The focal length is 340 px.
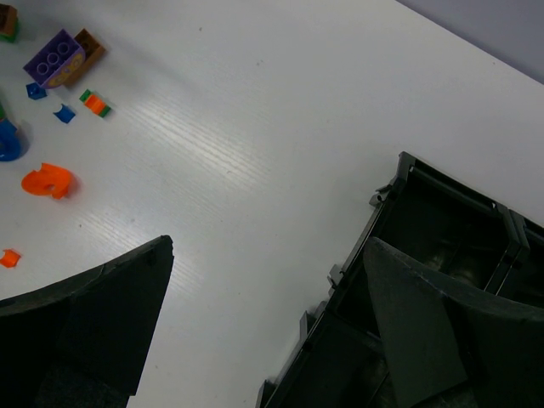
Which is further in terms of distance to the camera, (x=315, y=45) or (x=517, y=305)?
(x=315, y=45)

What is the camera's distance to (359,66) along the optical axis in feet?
1.243

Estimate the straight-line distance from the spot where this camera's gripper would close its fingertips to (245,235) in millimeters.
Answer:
231

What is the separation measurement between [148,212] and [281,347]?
0.215 metres

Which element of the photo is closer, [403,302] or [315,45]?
[403,302]

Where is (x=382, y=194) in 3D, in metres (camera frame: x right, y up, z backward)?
(0.100, 0.008, -0.319)

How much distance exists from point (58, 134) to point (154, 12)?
0.185 meters

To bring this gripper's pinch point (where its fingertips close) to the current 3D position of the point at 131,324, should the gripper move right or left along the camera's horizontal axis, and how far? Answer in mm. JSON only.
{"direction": "left", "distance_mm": 43}

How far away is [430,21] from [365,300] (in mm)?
320

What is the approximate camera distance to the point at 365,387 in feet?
1.175

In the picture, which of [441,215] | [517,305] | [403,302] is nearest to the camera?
[517,305]

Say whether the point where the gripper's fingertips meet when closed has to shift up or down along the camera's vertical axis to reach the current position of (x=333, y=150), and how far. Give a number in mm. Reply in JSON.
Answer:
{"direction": "up", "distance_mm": 76}

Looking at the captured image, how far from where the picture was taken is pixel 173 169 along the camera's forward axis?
1.259 feet

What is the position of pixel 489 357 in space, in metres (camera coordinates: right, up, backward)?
(0.038, -0.028, -0.060)

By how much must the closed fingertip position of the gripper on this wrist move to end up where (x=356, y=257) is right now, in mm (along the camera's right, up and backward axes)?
(74, -31, -147)

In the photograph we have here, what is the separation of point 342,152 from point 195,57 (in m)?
0.205

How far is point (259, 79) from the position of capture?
384 mm

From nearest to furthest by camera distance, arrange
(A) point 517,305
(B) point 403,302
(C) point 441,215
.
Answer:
(A) point 517,305 → (B) point 403,302 → (C) point 441,215

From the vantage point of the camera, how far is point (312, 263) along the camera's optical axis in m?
0.372

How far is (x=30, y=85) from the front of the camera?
0.389 meters

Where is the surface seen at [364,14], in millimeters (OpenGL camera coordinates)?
(98, 217, -381)

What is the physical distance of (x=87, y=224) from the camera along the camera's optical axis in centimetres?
38.6

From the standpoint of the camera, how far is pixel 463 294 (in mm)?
82

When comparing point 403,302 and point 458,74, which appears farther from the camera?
point 458,74

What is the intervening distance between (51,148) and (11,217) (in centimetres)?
9.4

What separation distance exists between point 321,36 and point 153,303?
357mm

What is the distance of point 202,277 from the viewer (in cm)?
37.7
